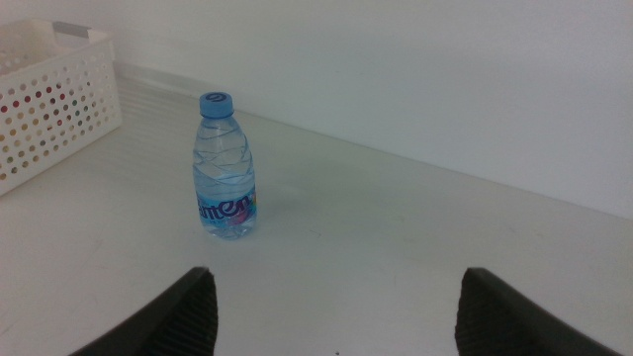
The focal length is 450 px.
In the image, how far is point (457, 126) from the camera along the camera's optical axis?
59.8 centimetres

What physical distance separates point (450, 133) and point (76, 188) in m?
0.496

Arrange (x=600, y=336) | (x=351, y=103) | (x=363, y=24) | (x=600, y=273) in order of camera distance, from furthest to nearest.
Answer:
1. (x=351, y=103)
2. (x=363, y=24)
3. (x=600, y=273)
4. (x=600, y=336)

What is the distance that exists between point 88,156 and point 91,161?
16 millimetres

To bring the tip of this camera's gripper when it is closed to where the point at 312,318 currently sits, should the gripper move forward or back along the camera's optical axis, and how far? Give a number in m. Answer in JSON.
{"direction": "forward", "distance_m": 0.306}

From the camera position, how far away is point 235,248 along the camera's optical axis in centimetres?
49.8

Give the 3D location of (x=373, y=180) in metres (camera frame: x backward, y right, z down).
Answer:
(-0.608, 0.077, 0.004)

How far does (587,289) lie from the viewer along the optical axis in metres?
0.460

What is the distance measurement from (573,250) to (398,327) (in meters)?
0.238

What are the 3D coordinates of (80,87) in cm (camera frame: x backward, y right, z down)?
(-61.6, -32.3, -12.3)

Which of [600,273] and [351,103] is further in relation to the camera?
[351,103]

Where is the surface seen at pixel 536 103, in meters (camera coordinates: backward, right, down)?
(-0.536, 0.262, -0.088)

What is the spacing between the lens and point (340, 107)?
0.669 metres

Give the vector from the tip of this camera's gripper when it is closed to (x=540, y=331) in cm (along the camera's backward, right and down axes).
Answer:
(3.5, 3.5, -0.3)

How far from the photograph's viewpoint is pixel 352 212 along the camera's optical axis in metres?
0.553

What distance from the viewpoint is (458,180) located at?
2.011 feet

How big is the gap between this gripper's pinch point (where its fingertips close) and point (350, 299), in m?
0.338

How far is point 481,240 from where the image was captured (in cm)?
51.5

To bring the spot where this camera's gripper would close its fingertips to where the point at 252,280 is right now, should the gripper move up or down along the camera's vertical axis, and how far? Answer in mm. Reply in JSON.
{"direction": "down", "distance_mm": 75}

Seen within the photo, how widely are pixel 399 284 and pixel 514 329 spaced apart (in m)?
0.383

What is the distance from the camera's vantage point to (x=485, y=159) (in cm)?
60.3

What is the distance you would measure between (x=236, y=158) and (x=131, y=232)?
165 millimetres

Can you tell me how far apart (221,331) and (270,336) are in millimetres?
46

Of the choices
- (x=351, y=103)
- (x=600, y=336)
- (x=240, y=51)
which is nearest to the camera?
(x=600, y=336)

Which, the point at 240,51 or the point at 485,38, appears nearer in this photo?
the point at 485,38

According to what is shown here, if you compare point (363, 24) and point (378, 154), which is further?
point (378, 154)

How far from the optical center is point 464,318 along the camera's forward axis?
4.48 inches
